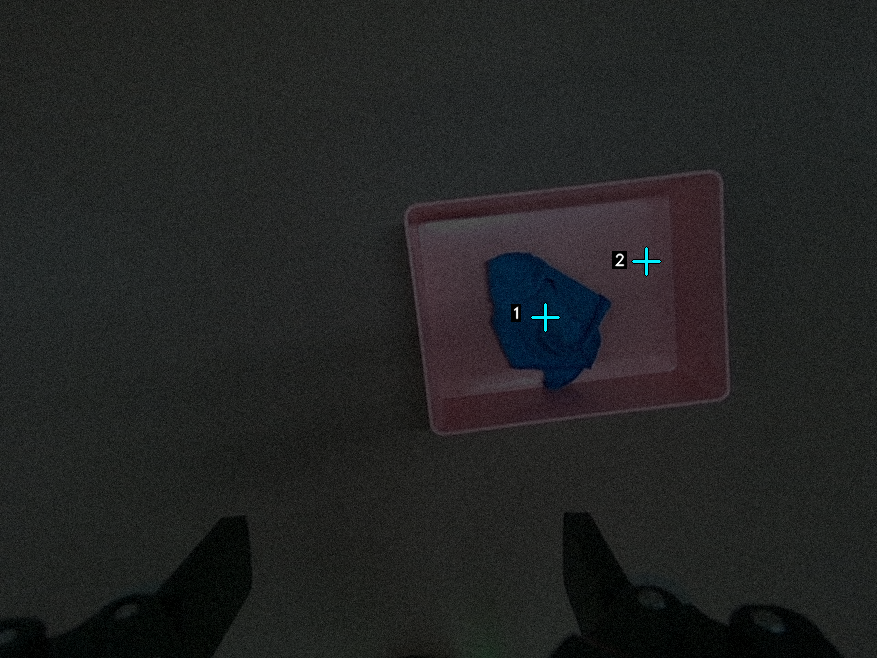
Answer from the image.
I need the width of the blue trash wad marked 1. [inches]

5.9 inches

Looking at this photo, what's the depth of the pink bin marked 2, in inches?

24.8 inches

